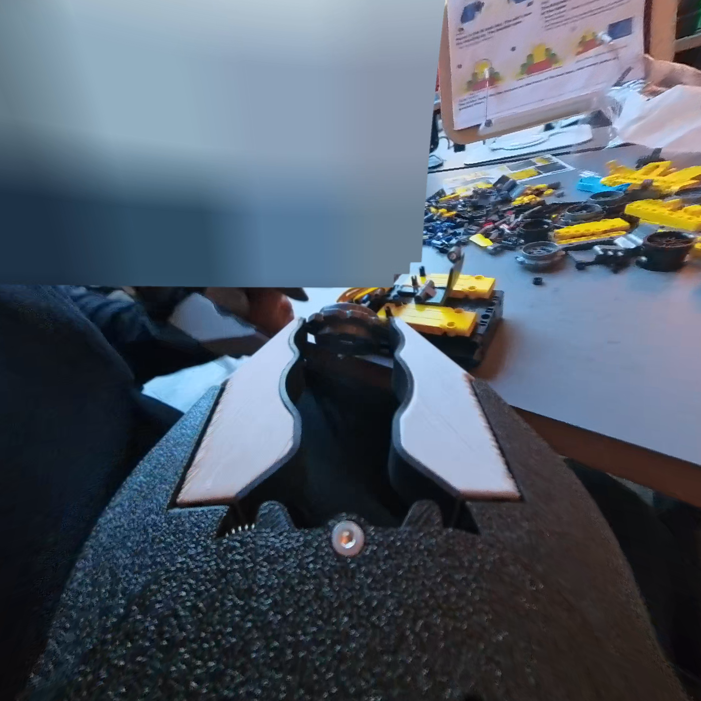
3D distance between the spot at <417, 391> and the spot at <533, 659>	2.3 inches.
straight-line distance the grey table at <607, 360> to the stand at <542, 64>	23.7 inches.
closer one (the dark round wheel at <348, 336>, the stand at <542, 64>)	The dark round wheel.
camera-nearest of the spot at <564, 287> and the grey table at <607, 360>	The grey table at <607, 360>.
